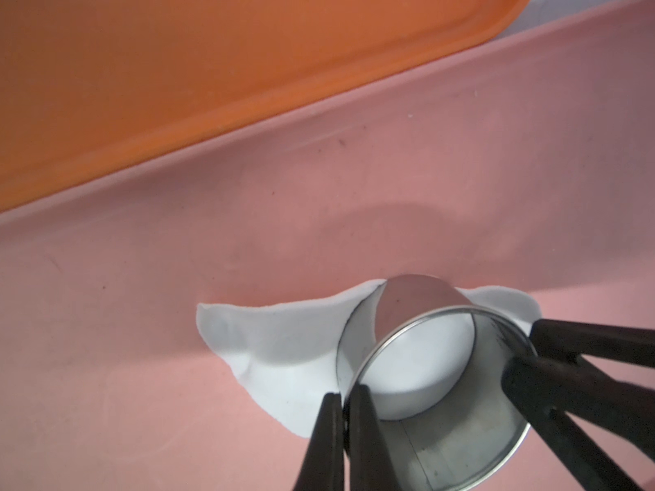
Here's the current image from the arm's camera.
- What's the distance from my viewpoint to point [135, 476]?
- 0.115m
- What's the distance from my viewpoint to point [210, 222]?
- 0.097m
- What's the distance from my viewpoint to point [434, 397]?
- 0.125m
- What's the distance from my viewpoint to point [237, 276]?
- 0.103m
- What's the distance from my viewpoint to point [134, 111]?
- 0.085m
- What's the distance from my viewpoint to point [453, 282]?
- 0.119m
